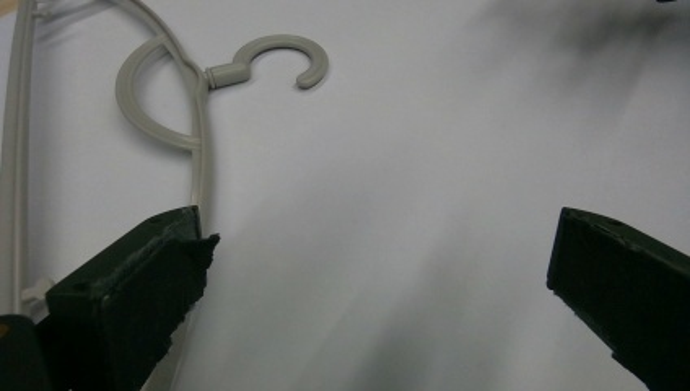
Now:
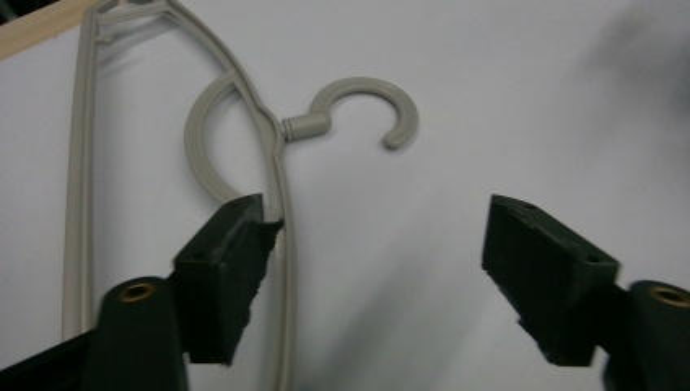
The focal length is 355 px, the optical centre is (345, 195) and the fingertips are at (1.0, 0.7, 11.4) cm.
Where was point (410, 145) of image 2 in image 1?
[322, 85]
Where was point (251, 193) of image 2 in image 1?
[178, 130]
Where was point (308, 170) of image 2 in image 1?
[231, 111]
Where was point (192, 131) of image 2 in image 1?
[123, 83]
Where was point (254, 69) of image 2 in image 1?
[183, 33]
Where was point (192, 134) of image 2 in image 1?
[123, 86]
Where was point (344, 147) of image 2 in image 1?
[262, 90]
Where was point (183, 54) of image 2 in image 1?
[119, 26]
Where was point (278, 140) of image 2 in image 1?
[200, 84]
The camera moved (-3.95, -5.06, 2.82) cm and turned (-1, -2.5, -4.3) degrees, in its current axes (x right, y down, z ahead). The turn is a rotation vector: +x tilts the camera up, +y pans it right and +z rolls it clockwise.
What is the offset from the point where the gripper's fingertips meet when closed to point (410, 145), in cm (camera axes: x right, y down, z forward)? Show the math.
Same point in image 1: (322, 85)
Lens distortion: small
Corrected for the turn = (322, 85) rotated by (1, 2.5, 4.3) degrees = (346, 77)
Parallax in y = 77 - 145 = -68 px
Pixels from centre = 77 - 195 = -118 px
Depth = (focal length * move down - pixels from centre * move ahead) / parallax = (355 * (-5.06) - (-118) * 2.82) / (-68) = (-1796.3 - (-332.76)) / (-68) = -1463.54 / (-68) = 21.5 cm
Right of the camera = (x - centre x) * depth / focal length = (410 - 345) * 21.5 / 355 = 3.9 cm
Down from the camera = (y - centre y) * depth / focal length = (145 - 195) * 21.5 / 355 = -3.0 cm
From the fingertips = (right, down, depth) - fingertips = (3.9, -3.0, 21.5) - (1.0, 0.7, 11.4) = (2.9, -3.7, 10.1) cm
Between the fingers? no
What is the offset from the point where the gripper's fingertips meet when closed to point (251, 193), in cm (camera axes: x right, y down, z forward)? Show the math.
Same point in image 1: (178, 130)
Lens distortion: small
Corrected for the turn = (178, 130) rotated by (1, 2.5, 4.3) degrees = (201, 113)
Parallax in y = 113 - 193 = -80 px
Pixels from centre = 113 - 195 = -82 px
Depth = (focal length * move down - pixels from centre * move ahead) / parallax = (355 * (-5.06) - (-82) * 2.82) / (-80) = (-1796.3 - (-231.24)) / (-80) = -1565.06 / (-80) = 19.6 cm
Right of the camera = (x - centre x) * depth / focal length = (251 - 345) * 19.6 / 355 = -5.2 cm
Down from the camera = (y - centre y) * depth / focal length = (193 - 195) * 19.6 / 355 = -0.1 cm
From the fingertips = (right, down, depth) - fingertips = (-5.2, -0.1, 19.6) - (1.0, 0.7, 11.4) = (-6.2, -0.8, 8.2) cm
Between the fingers? no
